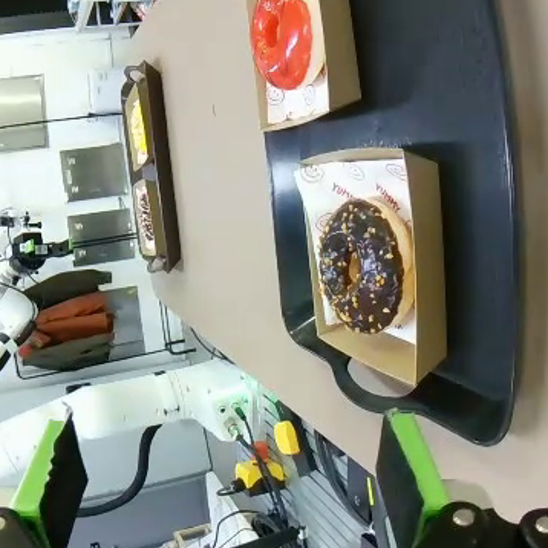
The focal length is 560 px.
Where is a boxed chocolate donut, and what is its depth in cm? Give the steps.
Position in the image: (371, 199)
Edge pixels: (365, 148), (381, 371)
Apparent size = √((381 − 365)² + (371 − 148)²) = 224 px
True size ≈ 15.0 cm
Depth = focal length × true size ÷ apparent size = 560 × 15.0 ÷ 224 = 37.5 cm
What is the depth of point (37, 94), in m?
4.242
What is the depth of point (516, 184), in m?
0.258
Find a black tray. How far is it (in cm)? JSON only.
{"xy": [424, 20], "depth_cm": 30.3}
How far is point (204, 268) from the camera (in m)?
0.860
